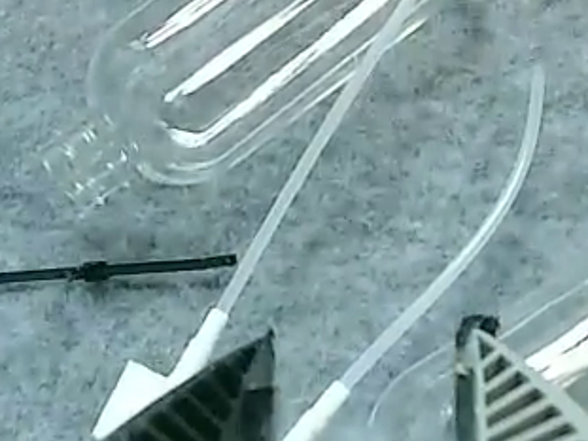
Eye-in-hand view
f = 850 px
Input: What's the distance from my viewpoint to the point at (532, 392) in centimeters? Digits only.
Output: 11.6
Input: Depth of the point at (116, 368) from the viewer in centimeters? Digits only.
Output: 19.0
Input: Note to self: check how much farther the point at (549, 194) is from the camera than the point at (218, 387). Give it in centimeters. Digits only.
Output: 6.5
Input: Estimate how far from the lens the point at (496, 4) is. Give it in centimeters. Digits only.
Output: 21.3
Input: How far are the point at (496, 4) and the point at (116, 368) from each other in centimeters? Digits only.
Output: 12.7
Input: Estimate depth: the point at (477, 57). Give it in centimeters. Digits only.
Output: 20.7
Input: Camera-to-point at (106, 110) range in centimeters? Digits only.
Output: 22.1
